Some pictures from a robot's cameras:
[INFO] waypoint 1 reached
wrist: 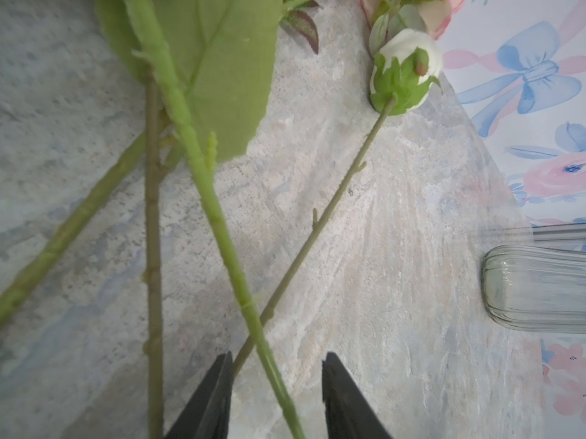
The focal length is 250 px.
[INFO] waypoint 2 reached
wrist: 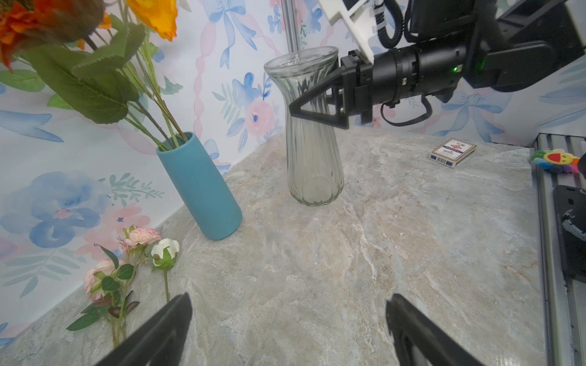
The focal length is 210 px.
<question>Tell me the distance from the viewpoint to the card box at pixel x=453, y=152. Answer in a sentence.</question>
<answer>I'd say 51 cm.</answer>
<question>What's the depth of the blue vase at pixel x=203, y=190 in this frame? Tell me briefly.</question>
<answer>40 cm from the camera.</answer>
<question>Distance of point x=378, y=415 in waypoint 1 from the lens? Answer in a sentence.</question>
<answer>It's 17 cm away.</answer>
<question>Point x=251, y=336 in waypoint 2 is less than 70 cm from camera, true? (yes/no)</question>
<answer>Yes.</answer>
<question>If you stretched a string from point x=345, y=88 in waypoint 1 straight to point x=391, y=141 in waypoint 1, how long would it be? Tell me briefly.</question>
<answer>Looks like 7 cm.</answer>
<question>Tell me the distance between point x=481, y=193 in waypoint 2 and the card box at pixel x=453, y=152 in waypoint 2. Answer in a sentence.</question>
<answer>I get 13 cm.</answer>
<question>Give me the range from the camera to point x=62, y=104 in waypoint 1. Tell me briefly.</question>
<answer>8 cm.</answer>
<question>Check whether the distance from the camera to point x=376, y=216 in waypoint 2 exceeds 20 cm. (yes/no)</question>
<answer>Yes.</answer>
